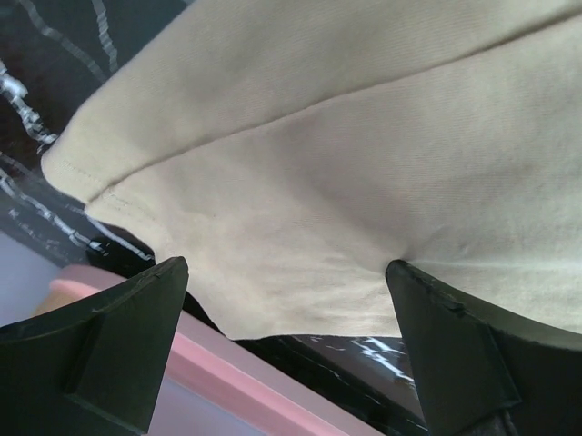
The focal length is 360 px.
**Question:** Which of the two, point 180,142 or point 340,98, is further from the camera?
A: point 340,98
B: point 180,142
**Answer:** B

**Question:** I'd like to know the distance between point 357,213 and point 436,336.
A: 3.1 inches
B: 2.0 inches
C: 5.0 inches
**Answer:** B

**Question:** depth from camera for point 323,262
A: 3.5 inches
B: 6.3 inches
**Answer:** B

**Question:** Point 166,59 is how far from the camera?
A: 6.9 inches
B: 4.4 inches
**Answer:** B

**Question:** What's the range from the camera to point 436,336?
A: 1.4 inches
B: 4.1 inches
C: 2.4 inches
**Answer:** B

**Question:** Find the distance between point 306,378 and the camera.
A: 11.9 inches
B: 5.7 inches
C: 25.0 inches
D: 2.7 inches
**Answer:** A

